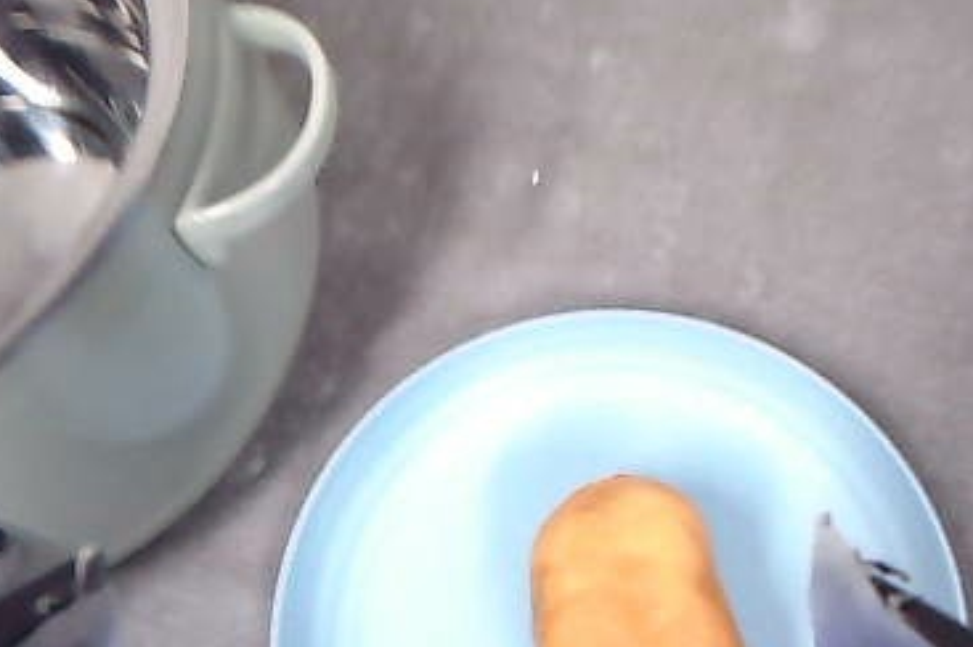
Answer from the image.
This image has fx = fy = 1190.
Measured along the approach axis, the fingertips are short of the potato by 15 cm.
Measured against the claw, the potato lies right.
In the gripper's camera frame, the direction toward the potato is down.
